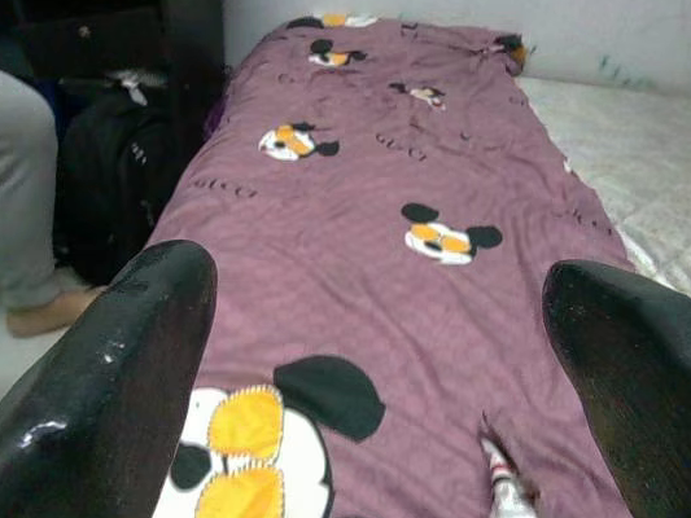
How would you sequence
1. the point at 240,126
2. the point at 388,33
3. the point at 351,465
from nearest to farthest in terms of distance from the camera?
the point at 351,465 < the point at 240,126 < the point at 388,33

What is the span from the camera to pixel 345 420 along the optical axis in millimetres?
464

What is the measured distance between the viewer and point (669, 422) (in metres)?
0.067

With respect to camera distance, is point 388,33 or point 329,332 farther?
point 388,33

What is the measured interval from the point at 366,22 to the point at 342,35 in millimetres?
90

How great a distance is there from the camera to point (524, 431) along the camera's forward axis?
1.410 feet

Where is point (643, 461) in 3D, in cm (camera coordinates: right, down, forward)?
(4.1, 2.8, 7.3)

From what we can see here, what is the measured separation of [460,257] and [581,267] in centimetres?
59.3

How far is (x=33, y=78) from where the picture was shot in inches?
40.57

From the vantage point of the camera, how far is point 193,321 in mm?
89

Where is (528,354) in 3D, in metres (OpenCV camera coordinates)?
(0.188, 0.097, 0.544)

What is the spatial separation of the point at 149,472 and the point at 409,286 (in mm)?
553

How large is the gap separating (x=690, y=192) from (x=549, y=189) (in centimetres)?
29.4

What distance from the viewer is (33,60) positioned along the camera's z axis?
3.290ft

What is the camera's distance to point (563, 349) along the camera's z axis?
0.316 feet

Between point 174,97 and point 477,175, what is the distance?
637mm

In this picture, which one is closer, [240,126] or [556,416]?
[556,416]

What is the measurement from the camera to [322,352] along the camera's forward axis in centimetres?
52.8

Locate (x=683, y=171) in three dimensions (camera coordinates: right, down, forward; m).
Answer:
(0.633, -0.164, 0.973)

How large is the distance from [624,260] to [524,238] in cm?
13.5

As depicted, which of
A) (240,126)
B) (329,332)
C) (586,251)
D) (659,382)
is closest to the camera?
(659,382)

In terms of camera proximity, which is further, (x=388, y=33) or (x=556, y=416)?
(x=388, y=33)

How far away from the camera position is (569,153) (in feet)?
3.223
